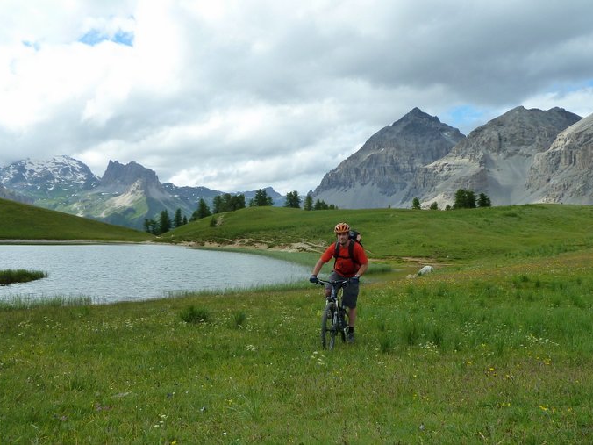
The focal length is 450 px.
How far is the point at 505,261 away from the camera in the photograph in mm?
46308

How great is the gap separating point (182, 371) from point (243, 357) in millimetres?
1796

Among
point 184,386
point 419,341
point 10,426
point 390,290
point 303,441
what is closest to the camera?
point 303,441

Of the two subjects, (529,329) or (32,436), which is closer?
(32,436)

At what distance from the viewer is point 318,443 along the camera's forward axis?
22.2ft

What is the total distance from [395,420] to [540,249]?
169 ft

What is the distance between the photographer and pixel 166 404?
916cm

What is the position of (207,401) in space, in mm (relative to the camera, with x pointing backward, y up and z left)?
(-9189, -3591, 1774)

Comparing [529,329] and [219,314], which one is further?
[219,314]

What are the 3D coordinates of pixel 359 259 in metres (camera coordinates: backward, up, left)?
(-14.48, -1.19, -2.02)

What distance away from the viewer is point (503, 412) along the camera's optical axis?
7542mm

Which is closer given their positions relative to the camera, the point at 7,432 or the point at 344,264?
the point at 7,432

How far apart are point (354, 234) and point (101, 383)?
8206mm

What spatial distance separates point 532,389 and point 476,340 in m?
5.13

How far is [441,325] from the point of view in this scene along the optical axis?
15713 millimetres

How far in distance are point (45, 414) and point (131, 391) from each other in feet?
5.54

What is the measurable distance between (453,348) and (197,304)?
16.5 m

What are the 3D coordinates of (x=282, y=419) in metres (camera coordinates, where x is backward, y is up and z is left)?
(-8.01, -3.46, 0.25)

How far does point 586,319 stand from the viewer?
50.3 feet

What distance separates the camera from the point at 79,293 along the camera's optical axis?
35214 mm

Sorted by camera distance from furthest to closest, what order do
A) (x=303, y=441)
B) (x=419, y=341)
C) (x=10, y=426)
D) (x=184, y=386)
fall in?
(x=419, y=341)
(x=184, y=386)
(x=10, y=426)
(x=303, y=441)

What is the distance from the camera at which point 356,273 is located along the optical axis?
14.6 m

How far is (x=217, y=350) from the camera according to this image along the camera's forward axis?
45.2 feet
